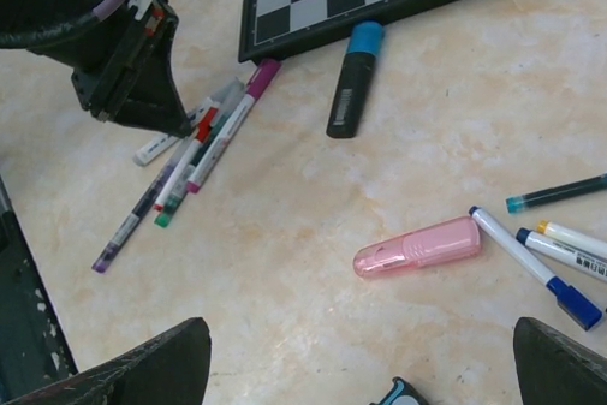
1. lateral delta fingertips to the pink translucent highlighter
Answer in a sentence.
My estimate is 1.9 inches right.
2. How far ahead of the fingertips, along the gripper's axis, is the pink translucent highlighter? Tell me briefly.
Approx. 5.5 inches.
